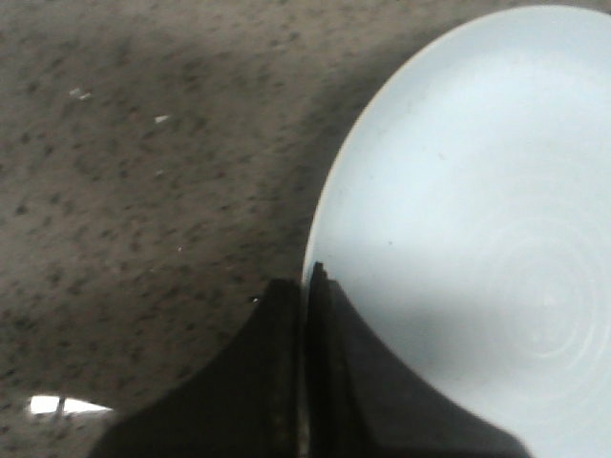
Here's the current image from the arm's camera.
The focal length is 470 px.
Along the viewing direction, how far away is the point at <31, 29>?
approximately 0.140 meters
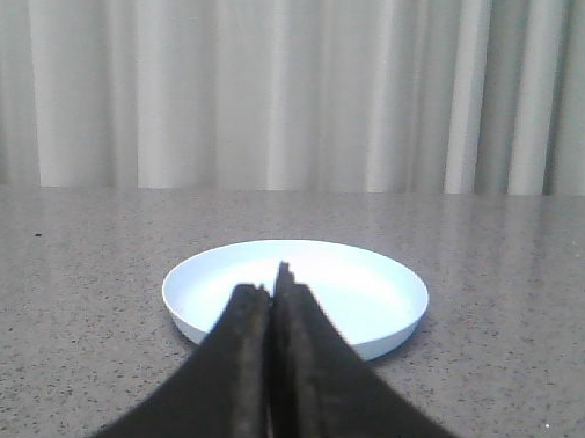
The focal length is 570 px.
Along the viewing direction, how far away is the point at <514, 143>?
approximately 0.765 meters
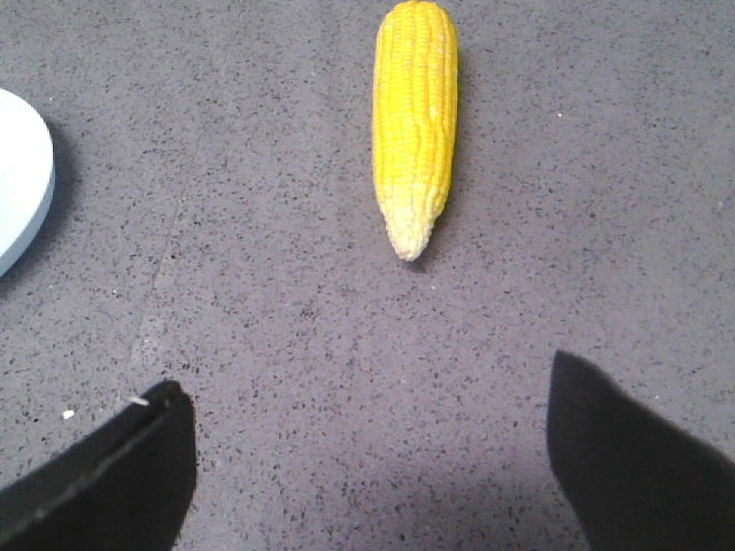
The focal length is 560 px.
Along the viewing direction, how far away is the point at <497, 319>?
approximately 0.288 meters
